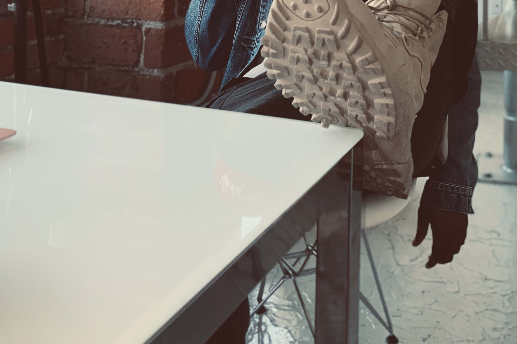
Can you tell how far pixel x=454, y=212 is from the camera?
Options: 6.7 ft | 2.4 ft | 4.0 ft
6.7 ft
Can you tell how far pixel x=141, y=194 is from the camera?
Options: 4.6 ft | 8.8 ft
4.6 ft
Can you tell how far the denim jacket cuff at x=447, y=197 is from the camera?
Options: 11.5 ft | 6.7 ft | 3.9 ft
6.7 ft
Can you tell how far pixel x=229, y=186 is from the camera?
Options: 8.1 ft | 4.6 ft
4.6 ft
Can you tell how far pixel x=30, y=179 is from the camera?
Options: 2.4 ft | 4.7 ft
4.7 ft
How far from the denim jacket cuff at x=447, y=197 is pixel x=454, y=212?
0.1 ft
